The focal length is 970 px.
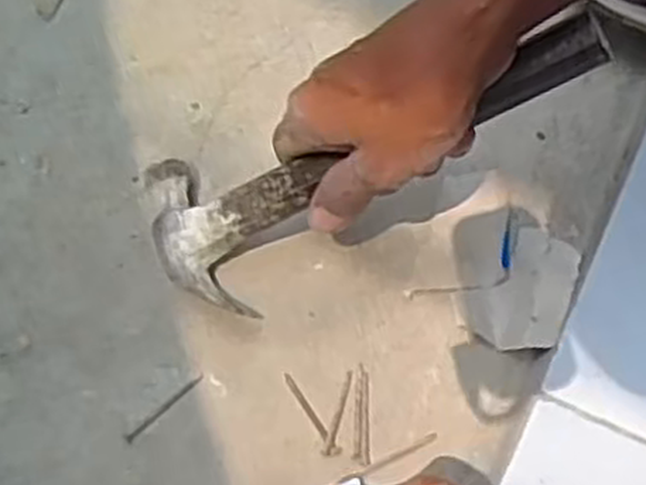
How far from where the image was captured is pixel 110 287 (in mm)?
530

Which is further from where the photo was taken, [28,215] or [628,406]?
[28,215]

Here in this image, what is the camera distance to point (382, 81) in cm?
41.9

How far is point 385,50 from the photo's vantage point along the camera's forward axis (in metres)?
0.425

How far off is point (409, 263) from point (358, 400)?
0.084 m

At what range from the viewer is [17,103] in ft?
1.898

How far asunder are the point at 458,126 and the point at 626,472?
7.31 inches

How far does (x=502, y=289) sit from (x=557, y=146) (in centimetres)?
10.2

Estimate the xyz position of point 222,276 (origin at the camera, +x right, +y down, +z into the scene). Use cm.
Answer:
(-5.5, 1.9, 53.5)

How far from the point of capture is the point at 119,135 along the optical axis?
570 mm

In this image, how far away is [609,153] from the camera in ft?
1.862

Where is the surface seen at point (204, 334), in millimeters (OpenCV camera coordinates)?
(-64, 49, 520)

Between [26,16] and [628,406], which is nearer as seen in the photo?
[628,406]

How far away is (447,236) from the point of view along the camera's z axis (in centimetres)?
54.3

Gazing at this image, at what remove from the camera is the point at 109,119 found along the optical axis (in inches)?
22.57

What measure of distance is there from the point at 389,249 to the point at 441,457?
0.120m

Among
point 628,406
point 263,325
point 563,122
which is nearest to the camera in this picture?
point 628,406

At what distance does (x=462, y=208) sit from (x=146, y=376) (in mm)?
200

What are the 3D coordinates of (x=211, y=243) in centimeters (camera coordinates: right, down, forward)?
(-5.8, 0.1, 50.9)

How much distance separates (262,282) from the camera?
532mm

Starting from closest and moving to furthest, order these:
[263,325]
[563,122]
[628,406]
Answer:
[628,406], [263,325], [563,122]

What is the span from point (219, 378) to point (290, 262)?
0.077 metres

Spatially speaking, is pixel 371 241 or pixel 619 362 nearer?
pixel 619 362
